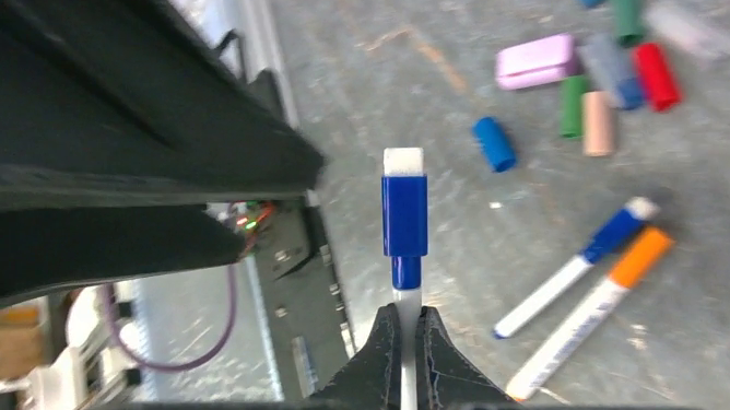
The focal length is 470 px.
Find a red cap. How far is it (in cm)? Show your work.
Position in the image: (659, 83)
Opposite edges: (641, 44), (669, 107)
Size in the image = sqrt((669 - 641)**2 + (107 - 44)**2) = 69 px
True size ~ 3.3 cm
Distance = focal length * true size / size in the image = 470 * 3.3 / 69 = 22.5 cm
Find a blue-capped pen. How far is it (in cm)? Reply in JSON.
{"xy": [639, 209], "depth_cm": 21.8}
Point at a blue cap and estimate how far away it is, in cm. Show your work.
Position in the image: (489, 132)
Opposite edges: (482, 118), (507, 169)
Size in the image = sqrt((507 - 482)**2 + (169 - 118)**2) = 57 px
True size ~ 3.3 cm
Distance = focal length * true size / size in the image = 470 * 3.3 / 57 = 27.2 cm
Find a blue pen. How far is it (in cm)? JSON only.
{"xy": [404, 209], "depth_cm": 12.9}
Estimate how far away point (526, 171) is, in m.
0.271
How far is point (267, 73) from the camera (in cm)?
45.3
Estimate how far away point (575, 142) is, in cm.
25.1
